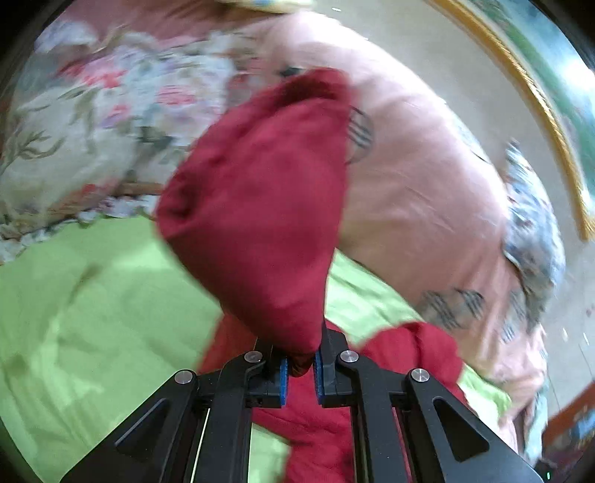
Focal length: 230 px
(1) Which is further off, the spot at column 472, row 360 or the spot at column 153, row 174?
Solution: The spot at column 472, row 360.
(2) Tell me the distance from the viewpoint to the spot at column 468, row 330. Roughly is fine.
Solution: 38 cm.
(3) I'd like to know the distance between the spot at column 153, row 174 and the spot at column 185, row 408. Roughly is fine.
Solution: 31 cm.
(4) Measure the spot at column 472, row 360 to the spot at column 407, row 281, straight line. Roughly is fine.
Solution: 28 cm.
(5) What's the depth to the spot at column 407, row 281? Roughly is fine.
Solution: 42 cm.
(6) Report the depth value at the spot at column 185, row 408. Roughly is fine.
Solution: 5 cm.
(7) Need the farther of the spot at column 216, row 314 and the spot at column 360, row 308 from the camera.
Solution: The spot at column 360, row 308.
